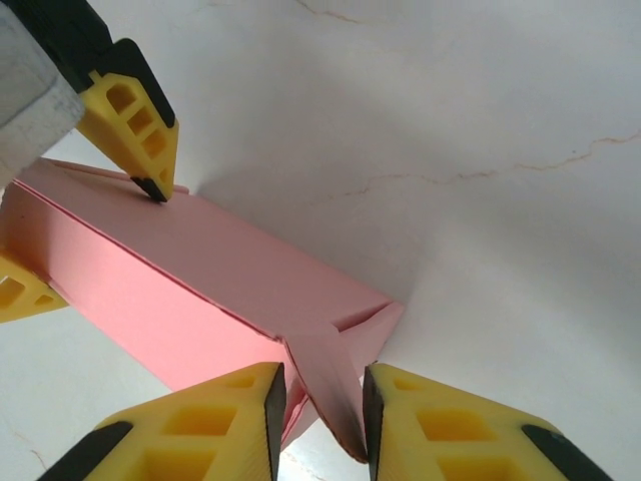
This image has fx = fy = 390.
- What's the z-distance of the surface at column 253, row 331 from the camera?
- The camera is 10.4 centimeters from the surface at column 253, row 331.
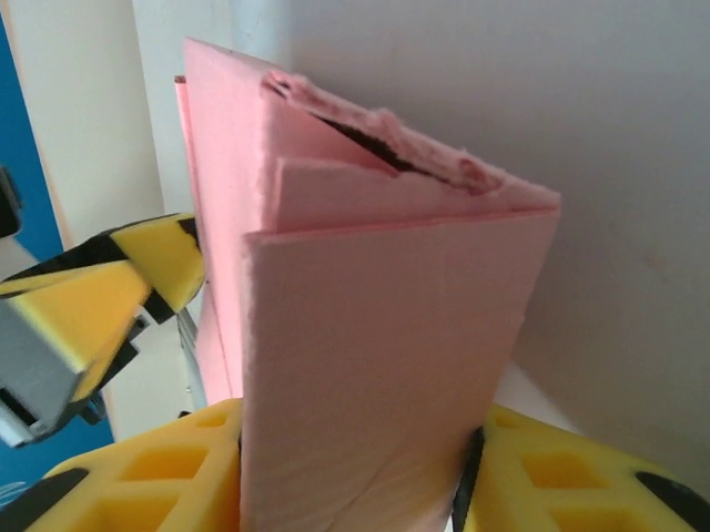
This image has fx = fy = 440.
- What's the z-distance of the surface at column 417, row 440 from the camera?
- The camera is 7.1 centimeters from the surface at column 417, row 440.
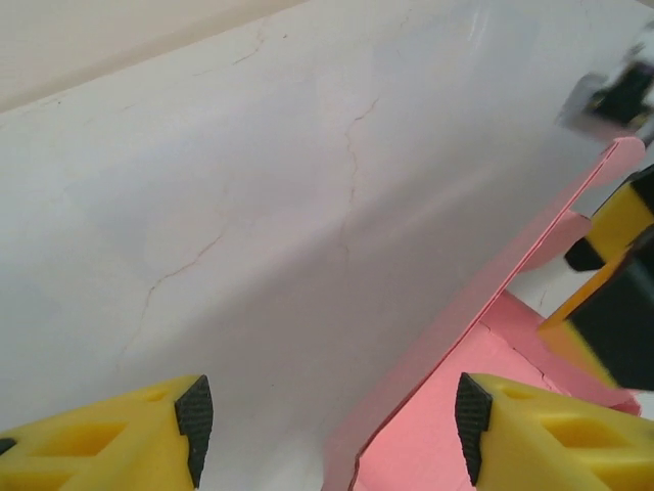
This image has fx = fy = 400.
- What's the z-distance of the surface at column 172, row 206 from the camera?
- The camera is 35.9 centimeters from the surface at column 172, row 206.
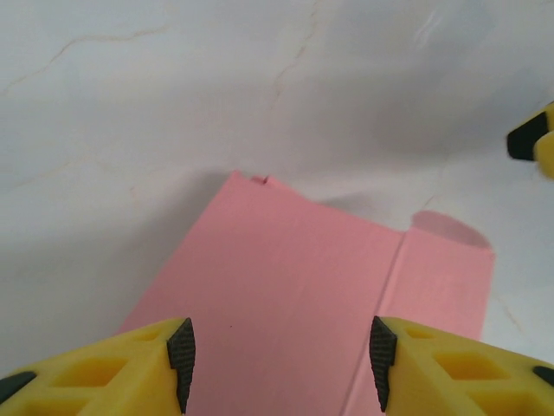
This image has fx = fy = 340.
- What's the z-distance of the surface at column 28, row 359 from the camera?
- The camera is 16.7 centimeters from the surface at column 28, row 359.
